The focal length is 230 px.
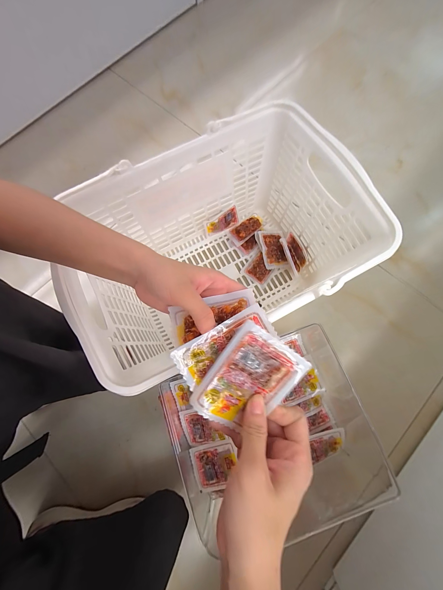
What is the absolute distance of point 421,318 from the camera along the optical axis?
498 mm

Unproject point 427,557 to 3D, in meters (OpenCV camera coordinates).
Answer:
(0.295, 0.377, 0.326)

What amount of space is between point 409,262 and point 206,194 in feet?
1.55

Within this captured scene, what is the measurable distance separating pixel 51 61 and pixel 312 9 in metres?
0.83

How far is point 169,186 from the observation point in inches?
15.89

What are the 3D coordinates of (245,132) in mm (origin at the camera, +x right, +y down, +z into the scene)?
(40, -273, 382)

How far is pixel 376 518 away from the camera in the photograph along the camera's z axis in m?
0.39

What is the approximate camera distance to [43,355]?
0.718ft

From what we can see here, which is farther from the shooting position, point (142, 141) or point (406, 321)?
point (142, 141)

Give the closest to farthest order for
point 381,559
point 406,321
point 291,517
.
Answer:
point 291,517 < point 381,559 < point 406,321

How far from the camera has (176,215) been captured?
46.0 cm

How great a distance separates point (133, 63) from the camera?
0.71m

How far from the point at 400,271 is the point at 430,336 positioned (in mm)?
151

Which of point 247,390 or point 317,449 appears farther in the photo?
point 317,449

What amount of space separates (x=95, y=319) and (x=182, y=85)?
771mm

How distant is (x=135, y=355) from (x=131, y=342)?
2.4 centimetres

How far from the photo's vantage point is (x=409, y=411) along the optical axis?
0.45 m

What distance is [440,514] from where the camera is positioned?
1.128 feet

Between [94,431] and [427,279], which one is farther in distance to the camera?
[427,279]

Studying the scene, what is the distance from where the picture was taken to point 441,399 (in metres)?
0.45

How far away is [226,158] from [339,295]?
36.5cm

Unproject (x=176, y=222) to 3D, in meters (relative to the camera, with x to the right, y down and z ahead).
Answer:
(-0.094, -0.151, 0.475)

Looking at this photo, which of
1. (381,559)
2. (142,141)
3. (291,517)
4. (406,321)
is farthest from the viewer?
(142,141)
